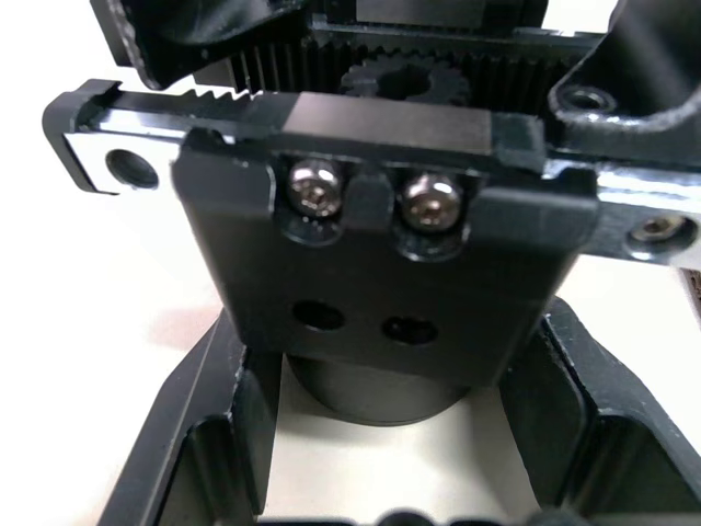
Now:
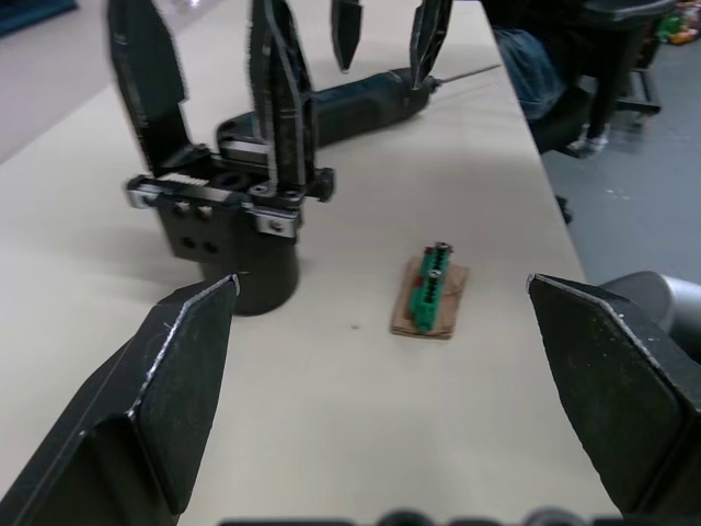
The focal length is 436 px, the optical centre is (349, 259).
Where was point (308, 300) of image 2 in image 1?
hidden
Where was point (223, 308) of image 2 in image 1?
on the gripper
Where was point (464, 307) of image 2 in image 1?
out of view
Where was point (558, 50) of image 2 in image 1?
out of view
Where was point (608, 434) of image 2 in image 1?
on the gripper
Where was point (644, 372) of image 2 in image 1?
on the gripper
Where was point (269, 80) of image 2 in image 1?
moved
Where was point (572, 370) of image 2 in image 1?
on the gripper
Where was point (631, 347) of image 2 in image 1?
on the gripper
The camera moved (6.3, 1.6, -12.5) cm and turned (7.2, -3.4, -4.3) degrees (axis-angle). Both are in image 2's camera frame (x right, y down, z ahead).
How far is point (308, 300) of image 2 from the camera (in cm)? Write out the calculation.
Match in image 1: hidden, so can't triangulate
Depth ≈ 21.3 cm
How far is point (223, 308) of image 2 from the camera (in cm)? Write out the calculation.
Match in image 1: it moves with the camera, so can't triangulate
Depth ≈ 9.2 cm
